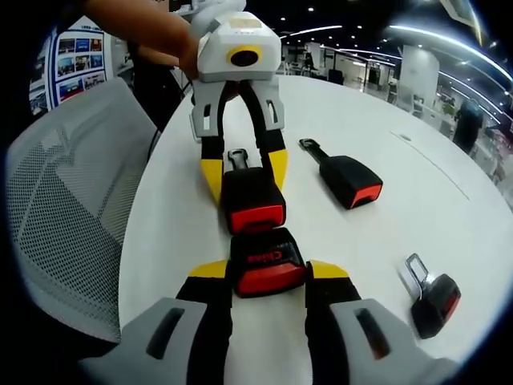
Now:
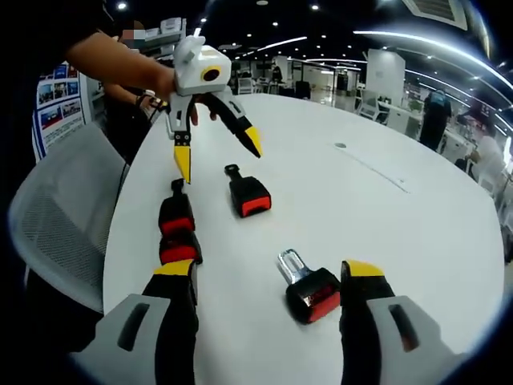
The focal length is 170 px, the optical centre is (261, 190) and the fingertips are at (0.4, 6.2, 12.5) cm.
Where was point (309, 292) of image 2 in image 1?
[441, 304]
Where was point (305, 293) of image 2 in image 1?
[439, 305]
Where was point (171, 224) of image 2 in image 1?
[249, 214]
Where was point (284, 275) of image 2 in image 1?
[405, 285]
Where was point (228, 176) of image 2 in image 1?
[306, 152]
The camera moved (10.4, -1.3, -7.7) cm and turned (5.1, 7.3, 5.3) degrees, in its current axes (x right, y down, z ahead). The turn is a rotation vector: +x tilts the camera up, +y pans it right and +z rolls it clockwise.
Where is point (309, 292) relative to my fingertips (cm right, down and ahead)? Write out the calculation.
Same point in image 1: (441, 304)
Lens distortion: too large to triangulate
Depth by eye ~ 13.6 cm
Right of the camera ~ 4.5 cm
Down from the camera ~ 9.7 cm
Offset = (right, down, depth) - fingertips = (4.5, 9.7, 13.6) - (0.4, 6.2, 12.5) = (4.1, 3.5, 1.1) cm
Between the fingers? no
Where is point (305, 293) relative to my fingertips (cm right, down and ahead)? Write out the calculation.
Same point in image 1: (439, 305)
Lens distortion: too large to triangulate
Depth by eye ~ 13.5 cm
Right of the camera ~ 4.2 cm
Down from the camera ~ 9.7 cm
Offset = (right, down, depth) - fingertips = (4.2, 9.7, 13.5) - (0.4, 6.2, 12.5) = (3.8, 3.5, 1.0) cm
Between the fingers? no
